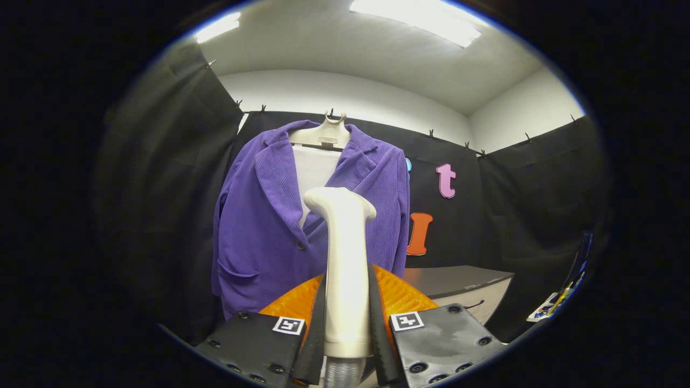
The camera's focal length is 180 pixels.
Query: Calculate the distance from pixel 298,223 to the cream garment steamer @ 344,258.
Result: Roughly 20.3 centimeters.
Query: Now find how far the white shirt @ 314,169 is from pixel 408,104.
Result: Roughly 243.5 centimeters.
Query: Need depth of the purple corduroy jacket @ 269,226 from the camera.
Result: Roughly 31.6 centimeters.
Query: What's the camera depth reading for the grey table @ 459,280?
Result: Roughly 49.3 centimeters.
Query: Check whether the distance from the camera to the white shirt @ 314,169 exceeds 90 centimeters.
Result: No.
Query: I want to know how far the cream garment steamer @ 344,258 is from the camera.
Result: Roughly 12.1 centimeters.
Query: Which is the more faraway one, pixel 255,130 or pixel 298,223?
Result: Pixel 255,130.
